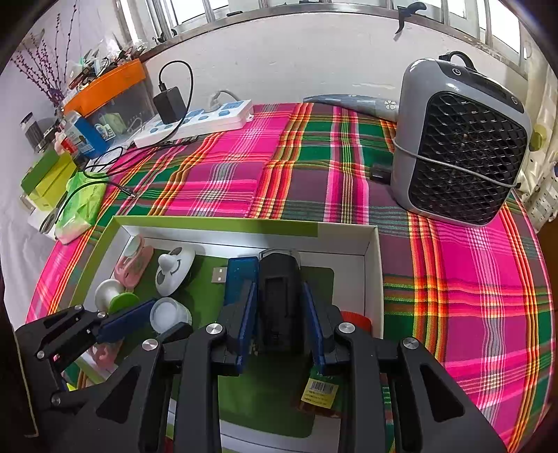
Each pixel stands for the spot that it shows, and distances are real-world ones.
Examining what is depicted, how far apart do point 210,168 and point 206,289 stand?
6.07 inches

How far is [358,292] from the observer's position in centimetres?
13.2

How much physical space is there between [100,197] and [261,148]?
0.890ft

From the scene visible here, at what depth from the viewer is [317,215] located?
0.591ft

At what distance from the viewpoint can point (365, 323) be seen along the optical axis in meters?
0.10

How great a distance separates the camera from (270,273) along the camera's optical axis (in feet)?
0.42

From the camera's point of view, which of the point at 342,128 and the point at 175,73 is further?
the point at 175,73

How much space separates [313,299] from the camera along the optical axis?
0.10 metres

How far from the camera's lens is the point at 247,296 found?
10.2 cm

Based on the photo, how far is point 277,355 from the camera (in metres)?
0.12

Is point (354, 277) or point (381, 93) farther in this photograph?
point (381, 93)

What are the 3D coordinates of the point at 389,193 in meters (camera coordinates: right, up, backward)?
(0.103, 0.037, -0.176)

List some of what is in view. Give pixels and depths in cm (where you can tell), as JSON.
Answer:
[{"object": "white power strip", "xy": [199, 122], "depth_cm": 30.2}, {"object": "shallow green-rimmed box", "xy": [216, 223], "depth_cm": 14.9}, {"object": "grey fan heater", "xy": [460, 153]}, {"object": "green tissue pack", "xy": [80, 206]}, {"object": "blue USB stick", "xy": [241, 275]}, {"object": "white panda-faced dome", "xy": [174, 267], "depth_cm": 14.0}]

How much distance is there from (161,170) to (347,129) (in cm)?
27.2

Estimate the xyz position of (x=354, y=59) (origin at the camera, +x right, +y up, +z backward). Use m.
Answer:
(0.169, 0.383, -0.329)

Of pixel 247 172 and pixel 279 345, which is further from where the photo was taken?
pixel 247 172

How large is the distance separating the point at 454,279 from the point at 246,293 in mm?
152

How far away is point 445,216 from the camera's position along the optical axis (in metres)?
0.14
